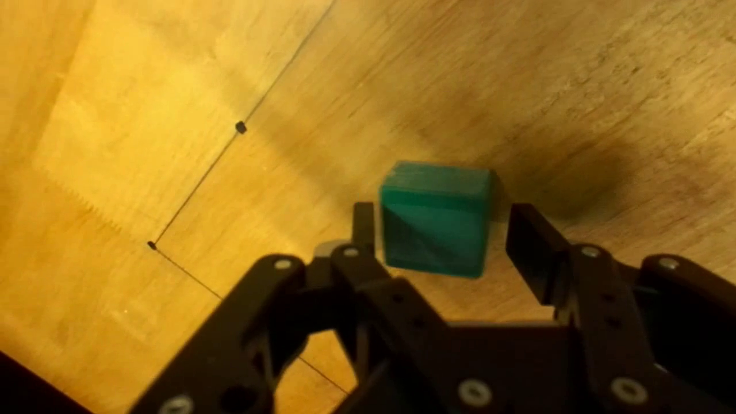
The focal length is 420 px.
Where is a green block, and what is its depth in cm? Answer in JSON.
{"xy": [435, 230], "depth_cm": 15.5}
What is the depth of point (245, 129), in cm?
20.0
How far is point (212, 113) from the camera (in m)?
0.200
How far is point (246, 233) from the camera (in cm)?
23.1
